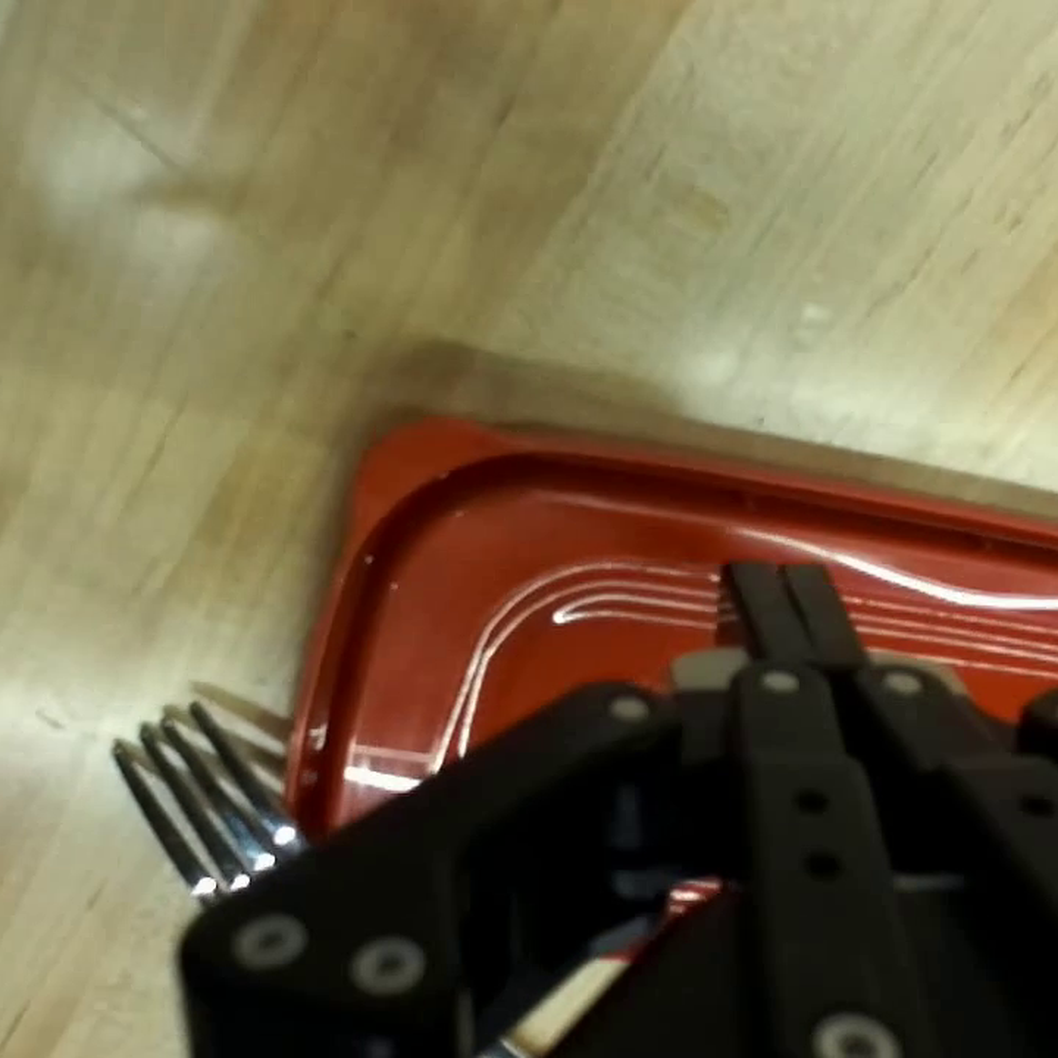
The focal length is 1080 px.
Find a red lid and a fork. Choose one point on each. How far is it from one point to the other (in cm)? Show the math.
Red lid: pixel (538, 545), depth: about 19.1 cm
Fork: pixel (244, 828), depth: about 21.1 cm
Difference across the image: about 8.1 cm
Depth difference = 21.1 - 19.1 = 2.0 cm
Straight-line distance = sqrt(difference across the image^2 + depth difference^2) = sqrt(8.1^2 + 2.0^2) = 8.3 cm
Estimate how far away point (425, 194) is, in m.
0.17
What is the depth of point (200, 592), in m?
0.19
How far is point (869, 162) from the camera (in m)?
0.18
